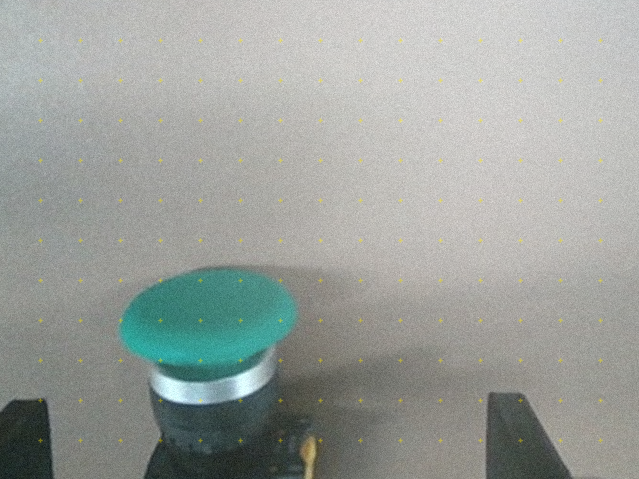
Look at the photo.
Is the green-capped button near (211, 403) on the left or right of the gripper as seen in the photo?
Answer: Left
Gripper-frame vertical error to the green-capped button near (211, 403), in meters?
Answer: 0.004 m up
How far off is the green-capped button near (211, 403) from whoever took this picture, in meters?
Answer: Around 0.160 m
